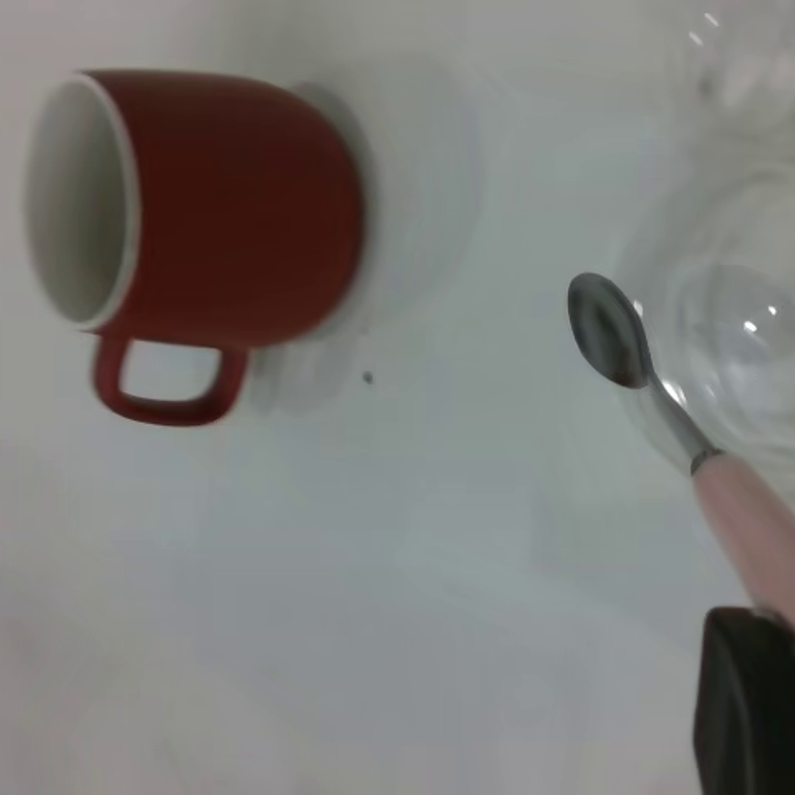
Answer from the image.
Query: I need the width of the red cup. In centimeters, please.
Result: 10.9 cm
Query: How far off is the red cup from whoever took this picture? In centimeters, please.
Result: 29.5 cm
